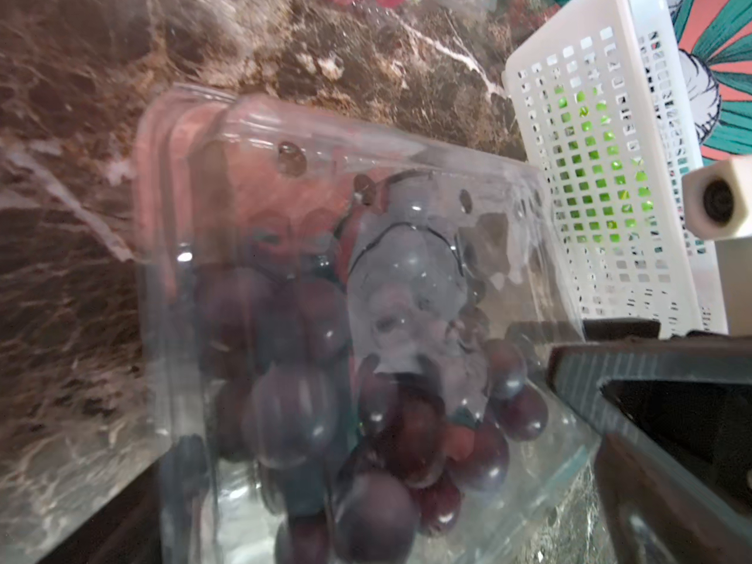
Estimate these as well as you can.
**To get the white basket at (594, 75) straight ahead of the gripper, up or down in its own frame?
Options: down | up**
up

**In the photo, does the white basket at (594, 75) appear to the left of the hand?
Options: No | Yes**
No

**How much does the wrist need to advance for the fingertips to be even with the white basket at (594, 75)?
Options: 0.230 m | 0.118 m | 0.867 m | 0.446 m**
0.230 m

